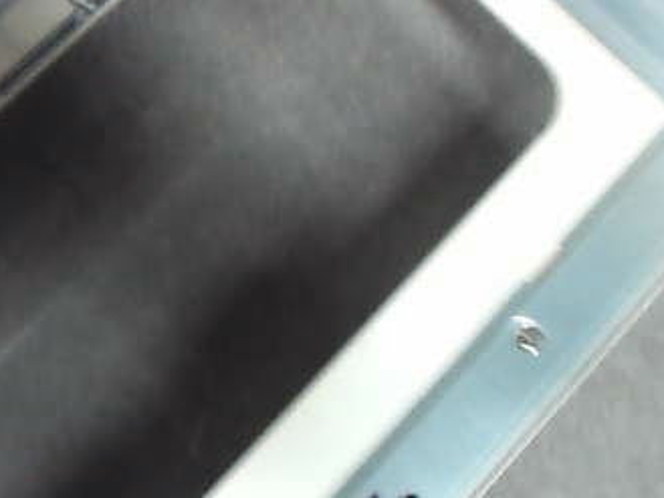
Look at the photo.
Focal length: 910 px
<question>Is point 366,224 or is point 392,392 the farther one from the camera?</question>
<answer>point 366,224</answer>
<question>What's the depth of point 592,222 in this frame? (Unit: millimeters) Roughly is fine. Just the number.</question>
<answer>213</answer>
<question>Tell me the distance between the camera and the oven door at 622,206. (Unit: millimeters) Roughly is fine. Just the number.</question>
<answer>215</answer>
<question>What's the distance from my viewpoint to point 79,283? (Unit: millimeters) Roughly is fine. Just the number.</question>
<answer>242</answer>
<question>Estimate the distance from the camera to point 497,484. (Unit: millimeters) Roughly is fine. Just the number.</question>
<answer>245</answer>
<question>What's the depth to point 95,105? (Unit: millimeters) Roughly is fine. Just the number.</question>
<answer>249</answer>
<question>For this image, is point 114,148 less than 100 mm away from the camera? Write 1 for yes and 0 for no.</question>
<answer>0</answer>
